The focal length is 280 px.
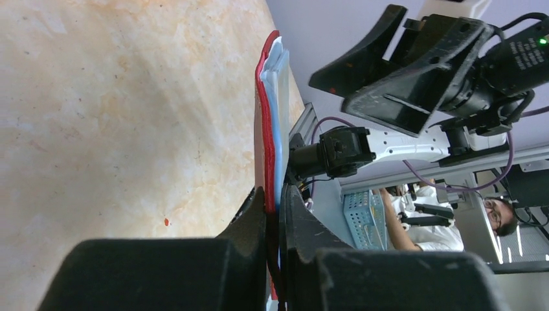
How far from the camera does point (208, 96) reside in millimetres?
367

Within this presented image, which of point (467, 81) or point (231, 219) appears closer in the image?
point (467, 81)

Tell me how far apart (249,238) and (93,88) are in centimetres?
21.5

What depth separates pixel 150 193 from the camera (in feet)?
0.825

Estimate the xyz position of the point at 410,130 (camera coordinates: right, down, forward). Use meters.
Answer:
(0.119, -0.023, 0.252)

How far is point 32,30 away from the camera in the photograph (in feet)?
0.635

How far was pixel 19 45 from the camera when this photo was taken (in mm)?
184

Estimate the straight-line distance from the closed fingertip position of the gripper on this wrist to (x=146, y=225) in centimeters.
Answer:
15.2

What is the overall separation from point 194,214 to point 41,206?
5.46 inches

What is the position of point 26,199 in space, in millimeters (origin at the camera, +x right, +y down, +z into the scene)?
(-154, 27, 169)

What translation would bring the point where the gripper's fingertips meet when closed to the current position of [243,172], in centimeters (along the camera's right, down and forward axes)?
(-5.1, 0.5, 25.5)

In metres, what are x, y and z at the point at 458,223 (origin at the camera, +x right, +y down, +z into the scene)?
(0.657, 0.250, 1.013)

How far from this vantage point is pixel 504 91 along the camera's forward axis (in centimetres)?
28.0

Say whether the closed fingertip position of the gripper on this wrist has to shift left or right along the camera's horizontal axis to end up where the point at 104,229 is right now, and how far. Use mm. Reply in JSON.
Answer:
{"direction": "left", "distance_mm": 130}

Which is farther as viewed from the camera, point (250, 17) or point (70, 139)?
point (250, 17)

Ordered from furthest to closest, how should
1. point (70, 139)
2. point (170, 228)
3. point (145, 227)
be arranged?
1. point (170, 228)
2. point (145, 227)
3. point (70, 139)

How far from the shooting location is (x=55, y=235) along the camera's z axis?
17.8 centimetres

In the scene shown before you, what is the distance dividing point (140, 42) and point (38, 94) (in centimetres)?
12.0

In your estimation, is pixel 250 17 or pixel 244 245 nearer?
pixel 244 245

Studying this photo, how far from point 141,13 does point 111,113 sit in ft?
0.418

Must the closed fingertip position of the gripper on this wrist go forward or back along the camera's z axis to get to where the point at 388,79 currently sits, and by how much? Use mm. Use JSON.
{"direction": "forward", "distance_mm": 76}

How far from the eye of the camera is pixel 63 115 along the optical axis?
0.199m

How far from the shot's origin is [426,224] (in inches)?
53.80

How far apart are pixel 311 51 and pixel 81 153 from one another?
0.650m

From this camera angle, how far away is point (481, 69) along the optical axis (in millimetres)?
285

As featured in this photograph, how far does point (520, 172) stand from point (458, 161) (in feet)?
1.478

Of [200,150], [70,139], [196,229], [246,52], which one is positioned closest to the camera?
[70,139]
